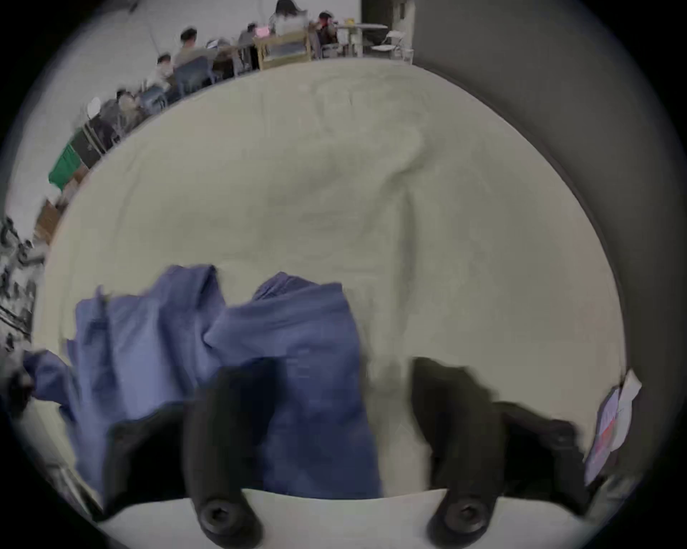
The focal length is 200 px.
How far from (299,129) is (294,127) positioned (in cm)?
1.2

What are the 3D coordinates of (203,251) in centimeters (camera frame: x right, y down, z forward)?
(-11.8, -2.0, 14.6)

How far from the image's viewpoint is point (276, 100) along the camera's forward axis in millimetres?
275

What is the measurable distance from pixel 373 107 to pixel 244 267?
11.87 inches

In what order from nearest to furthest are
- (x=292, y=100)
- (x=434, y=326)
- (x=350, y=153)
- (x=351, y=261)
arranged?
1. (x=434, y=326)
2. (x=351, y=261)
3. (x=350, y=153)
4. (x=292, y=100)

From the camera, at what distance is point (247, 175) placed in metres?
0.181

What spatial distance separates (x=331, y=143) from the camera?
19.8 cm

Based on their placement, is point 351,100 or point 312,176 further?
point 351,100

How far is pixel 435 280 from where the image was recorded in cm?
13.4

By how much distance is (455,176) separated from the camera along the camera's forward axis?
0.581 feet

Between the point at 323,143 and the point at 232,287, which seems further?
the point at 323,143

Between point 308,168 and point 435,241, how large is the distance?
13.5 centimetres

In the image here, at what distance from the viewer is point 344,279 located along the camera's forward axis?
13.7 centimetres

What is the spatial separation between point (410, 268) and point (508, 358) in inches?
4.11

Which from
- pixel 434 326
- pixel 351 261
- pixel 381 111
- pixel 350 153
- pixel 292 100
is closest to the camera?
pixel 434 326

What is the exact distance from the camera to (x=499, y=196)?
169 mm

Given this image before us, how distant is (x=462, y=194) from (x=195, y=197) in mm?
276

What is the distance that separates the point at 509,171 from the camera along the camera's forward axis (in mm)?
190

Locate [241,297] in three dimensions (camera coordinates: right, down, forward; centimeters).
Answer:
(-7.1, 1.6, 13.1)

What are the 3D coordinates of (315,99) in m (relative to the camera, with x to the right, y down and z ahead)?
(-0.047, -0.302, 0.264)

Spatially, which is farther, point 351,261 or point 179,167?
point 179,167

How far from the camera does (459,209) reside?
15.9cm

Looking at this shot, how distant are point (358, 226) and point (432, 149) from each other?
15.3cm
